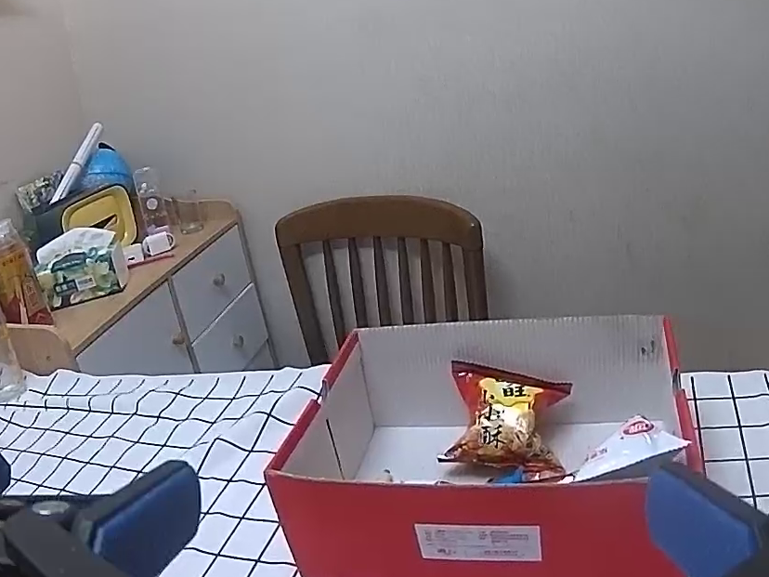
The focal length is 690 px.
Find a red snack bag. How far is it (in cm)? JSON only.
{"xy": [505, 401], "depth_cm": 55.5}
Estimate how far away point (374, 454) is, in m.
0.62
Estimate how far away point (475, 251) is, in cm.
119.7
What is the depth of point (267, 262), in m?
1.44
